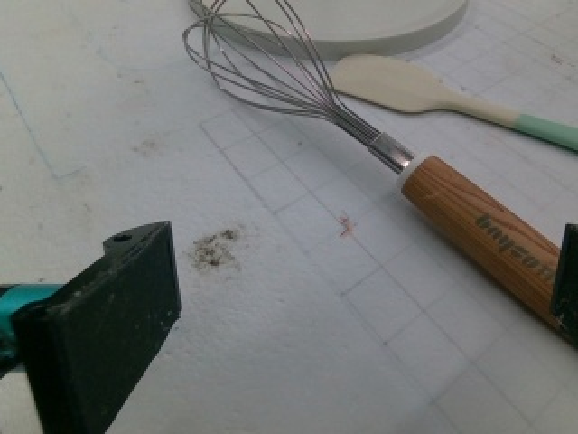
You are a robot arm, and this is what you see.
Which of the two, the spot at pixel (203, 299) or the spot at pixel (223, 125), is further from the camera?
spot at pixel (223, 125)
Say the depth of the spot at pixel (224, 160). I need it in inches. Roughly is fine. Leave out the unit.
8
which one is more distant the spot at pixel (421, 288) or the spot at pixel (400, 42)
spot at pixel (400, 42)
Tell me if the spot at pixel (354, 283) is beyond 11in from the camera. True or false?
false
In this picture, how far from the camera is the spot at pixel (533, 243)? I need it in inches. Roughly is fine. Leave out the unit.
5
